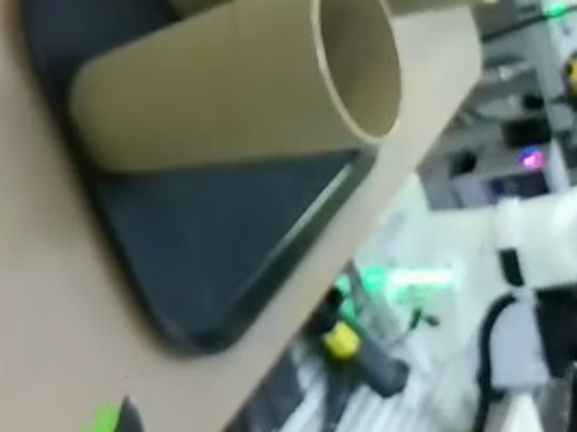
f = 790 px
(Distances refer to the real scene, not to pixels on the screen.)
need distance pixel (562, 9) to pixel (29, 350) -> roughly 199.4 centimetres
What's farther from the viewpoint: pixel (491, 98) or pixel (66, 85)? -> pixel (491, 98)
does pixel (484, 118) exceed 180 centimetres in distance from the camera
True or false? -> true
Check: pixel (562, 9) nearer than 480 centimetres to camera? True or false? -> true
What's the camera depth reading for pixel (29, 350)? -> roughly 36.8 centimetres
What's the 3D distance pixel (484, 118) to pixel (491, 98)? -> roughly 9.2 centimetres
Between pixel (315, 135) and pixel (306, 415), which is at greater depth? -> pixel (306, 415)
